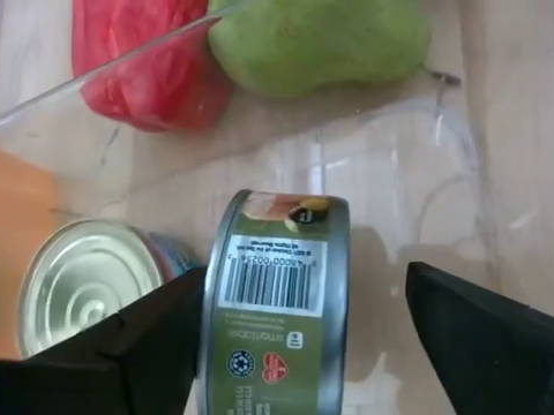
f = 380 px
Operator: hand lined up w/ the food at [294, 46] to within 3 centimeters? Write 1 for yes and 0 for no.
Robot: 0
Operator: how much further forward from the gripper tips to the food at [294, 46]
Robot: 5.3 centimeters
Operator: So how far away from us is the tuna can at [276, 299] in this picture?
Robot: 9.0 centimeters
Operator: How far is the tuna can at [276, 299] displaced sideways from the gripper fingers?
Robot: left: 0.9 centimeters
